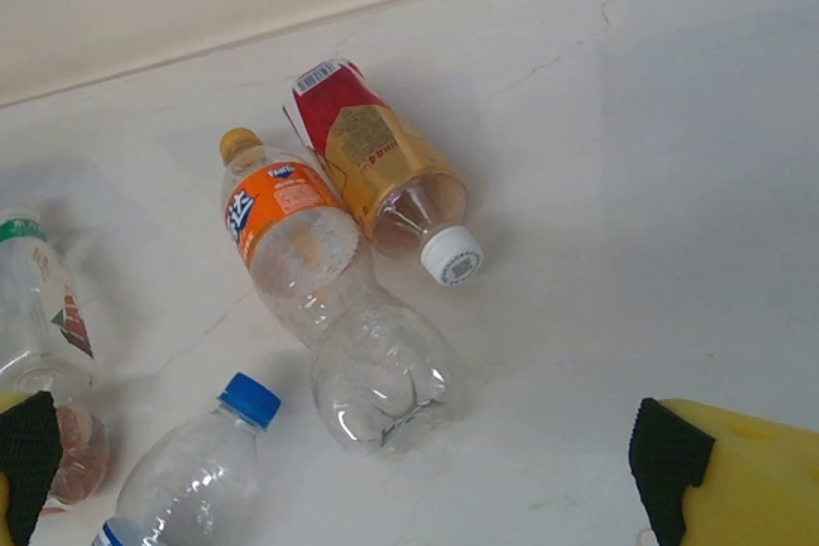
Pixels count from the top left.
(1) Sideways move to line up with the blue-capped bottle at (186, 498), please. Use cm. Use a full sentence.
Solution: Compared with the fingertips, the blue-capped bottle at (186, 498) sits off to the side by 7.8 cm to the left.
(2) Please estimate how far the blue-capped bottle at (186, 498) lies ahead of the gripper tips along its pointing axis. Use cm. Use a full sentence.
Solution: Projected onto the approach axis, the distance from the fingertips to the blue-capped bottle at (186, 498) comes to 12.9 cm.
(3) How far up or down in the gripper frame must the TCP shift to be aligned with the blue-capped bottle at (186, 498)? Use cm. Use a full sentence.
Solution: The gripper's vertical error to the blue-capped bottle at (186, 498), expressed in its own frame, is 18.8 cm down.
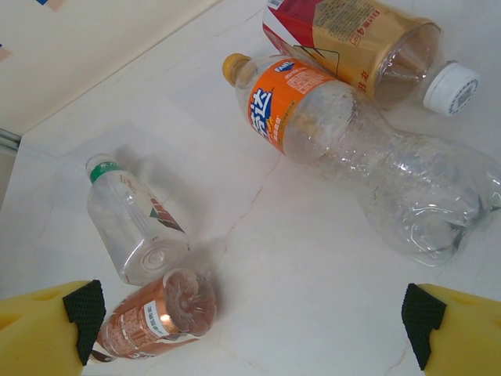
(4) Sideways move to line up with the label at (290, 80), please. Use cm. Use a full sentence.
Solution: Compared with the fingertips, the label at (290, 80) sits off to the side by 2.7 cm to the right.
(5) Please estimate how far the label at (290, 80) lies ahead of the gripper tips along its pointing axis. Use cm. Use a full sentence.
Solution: Projected onto the approach axis, the distance from the fingertips to the label at (290, 80) comes to 16.6 cm.
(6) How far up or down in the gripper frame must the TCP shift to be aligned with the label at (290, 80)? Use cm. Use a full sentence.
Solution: The gripper's vertical error to the label at (290, 80), expressed in its own frame, is 4.2 cm up.
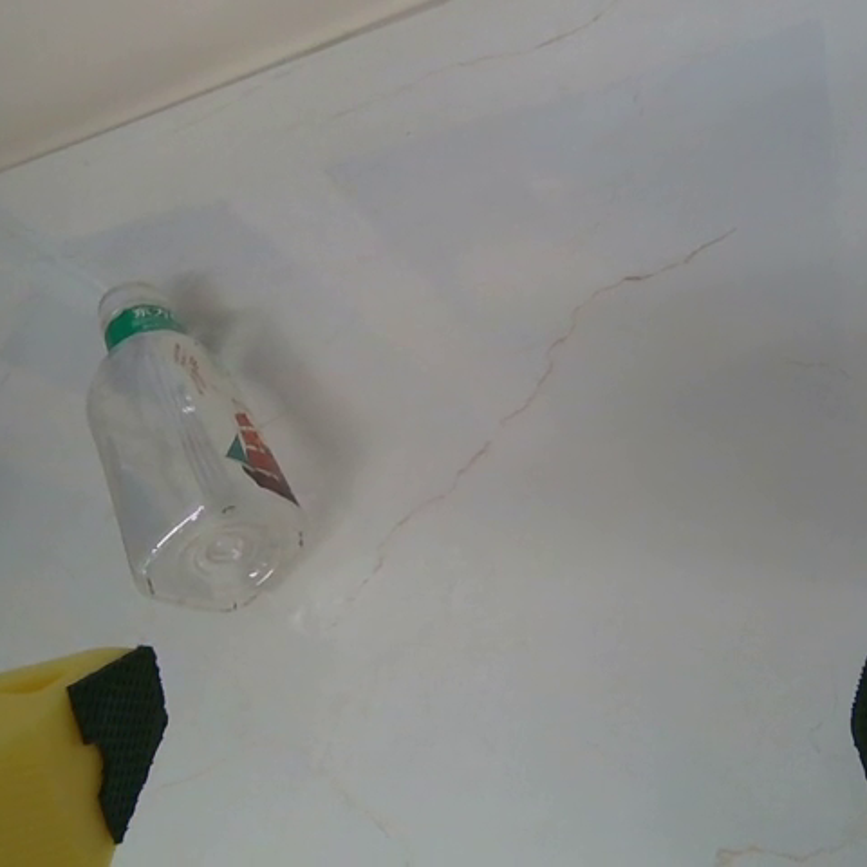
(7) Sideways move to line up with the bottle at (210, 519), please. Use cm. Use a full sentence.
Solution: Compared with the fingertips, the bottle sits off to the side by 11.1 cm to the left.
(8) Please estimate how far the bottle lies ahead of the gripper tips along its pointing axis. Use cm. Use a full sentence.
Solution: Projected onto the approach axis, the distance from the fingertips to the bottle comes to 15.3 cm.
